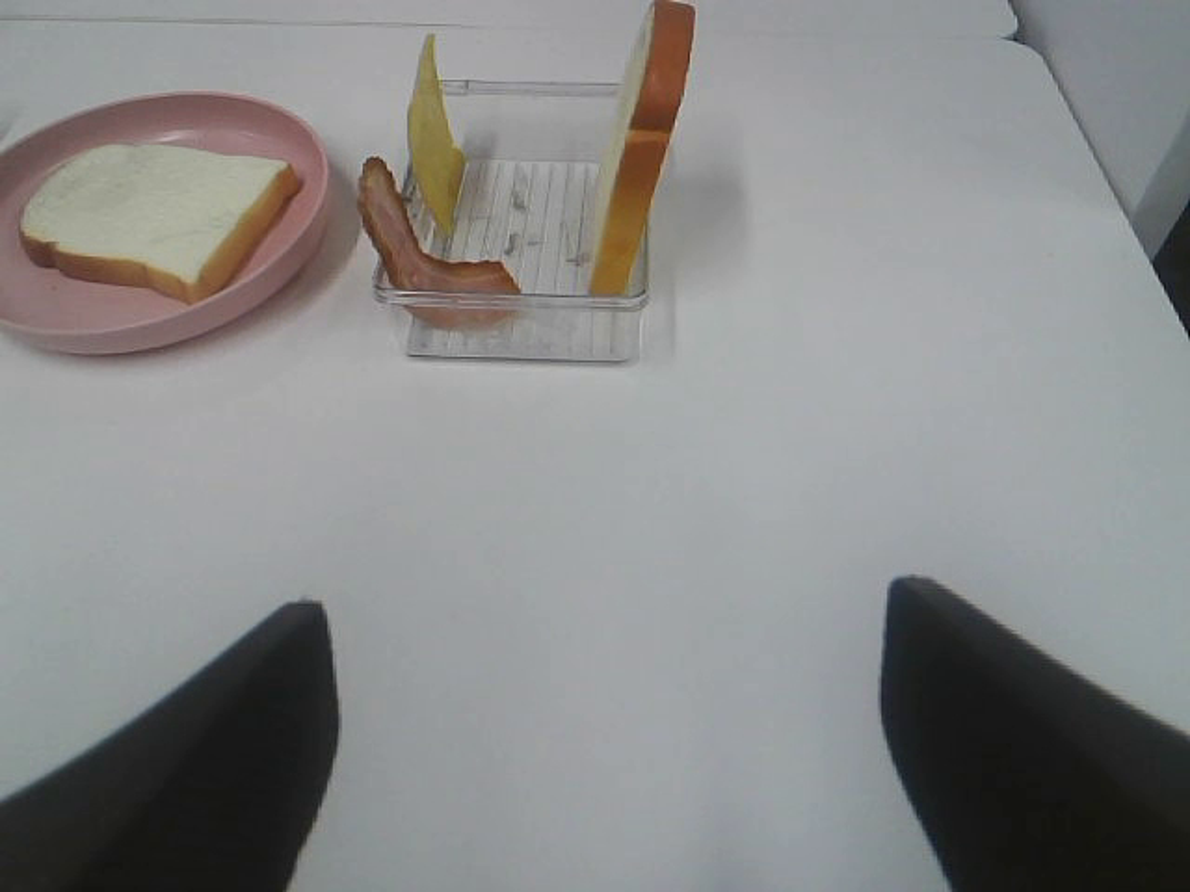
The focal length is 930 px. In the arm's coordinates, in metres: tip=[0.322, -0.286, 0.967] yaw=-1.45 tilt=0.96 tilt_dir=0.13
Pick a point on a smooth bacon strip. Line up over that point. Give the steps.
Smooth bacon strip: at (411, 268)
Where the gripper would land: below the image
Offset right in the image ≈ -0.083 m
Offset up in the image ≈ 0.269 m
Image right, in the arm's axes = (cos(yaw), sin(yaw)) = (cos(-1.45), sin(-1.45)) = (0.121, -0.993)
Image up, in the arm's axes = (-sin(yaw), cos(yaw)) = (0.993, 0.121)
Move = offset right * image right + offset up * image up = -0.083 * (0.121, -0.993) + 0.269 * (0.993, 0.121) = (0.257, 0.115) m
Goal = tip + move = (0.322, -0.286) + (0.257, 0.115) = (0.579, -0.171) m
Length of the move = sqrt(0.257^2 + 0.115^2) = 0.282 m
Lined up before the move (within 0.02 m)? 0.282 >= 0.02, so no
